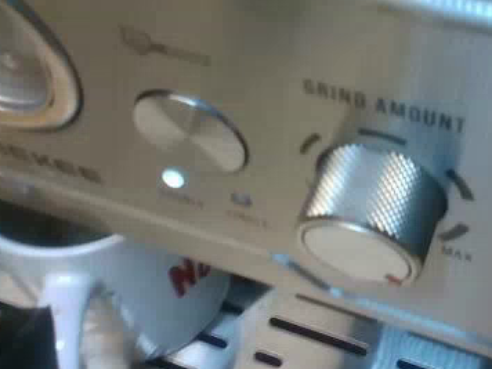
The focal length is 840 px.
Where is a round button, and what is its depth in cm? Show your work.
Pixel: (180, 123)
Endpoints: (133, 117), (246, 148)
Apparent span = sqrt((246 - 133)^2 + (148 - 117)^2) = 117 px
True span: about 1.9 cm
Depth = focal length * true span / apparent span = 840 * 1.9 / 117 = 13.6 cm
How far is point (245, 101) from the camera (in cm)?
11.7
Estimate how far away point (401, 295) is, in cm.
14.1
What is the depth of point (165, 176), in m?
0.142
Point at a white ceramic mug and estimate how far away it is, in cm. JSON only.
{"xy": [127, 301], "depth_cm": 29.4}
